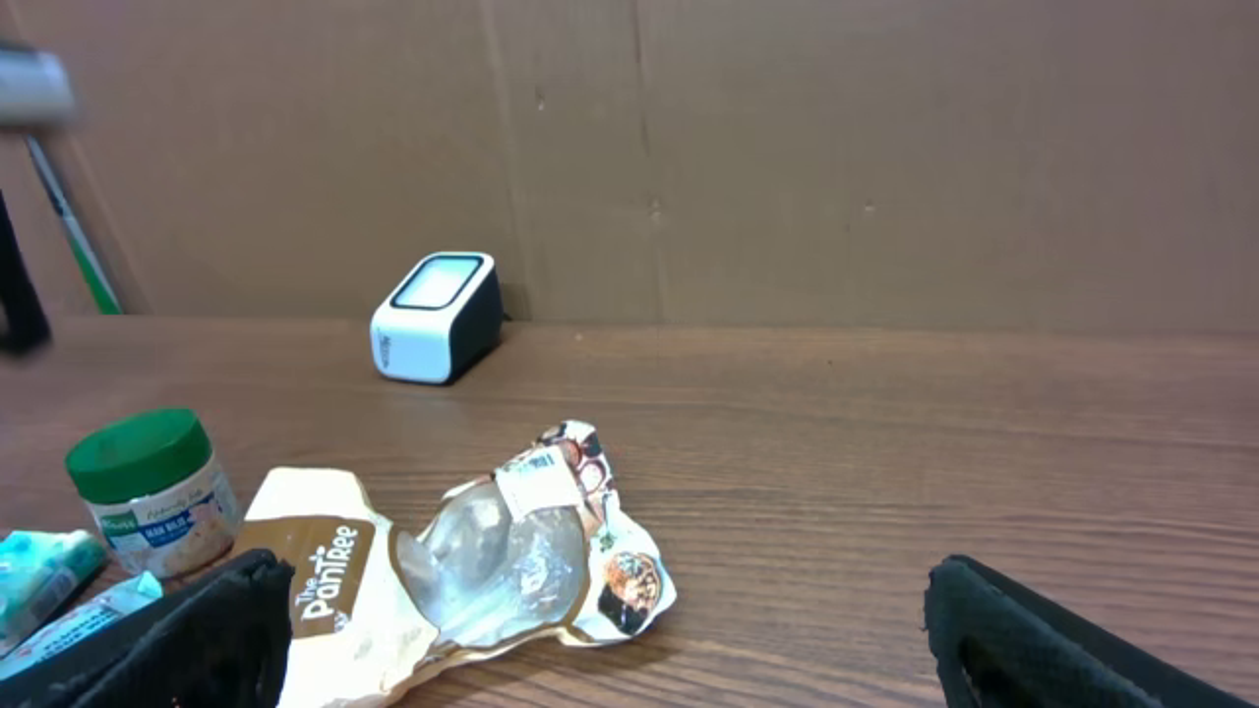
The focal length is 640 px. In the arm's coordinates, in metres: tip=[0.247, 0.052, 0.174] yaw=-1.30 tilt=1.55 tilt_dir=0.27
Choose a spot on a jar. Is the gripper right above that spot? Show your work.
Jar: pixel (142, 465)
Spot straight below the gripper: below the picture
Offset right in the picture ≈ -0.279 m
Offset up in the picture ≈ 0.215 m
Picture right, in the arm's axes = (cos(yaw), sin(yaw)) = (cos(-1.30), sin(-1.30)) = (0.267, -0.964)
Picture up, in the arm's axes = (-sin(yaw), cos(yaw)) = (0.964, 0.267)
Move = offset right × picture right + offset up × picture up = -0.279 × (0.267, -0.964) + 0.215 × (0.964, 0.267) = (0.133, 0.326) m
Target = tip + move = (0.247, 0.052) + (0.133, 0.326) = (0.380, 0.378) m
Length of the move = √(0.133² + 0.326²) = 0.352 m
Lined up (within 0.02 m)? 0.352 ≥ 0.02, so no
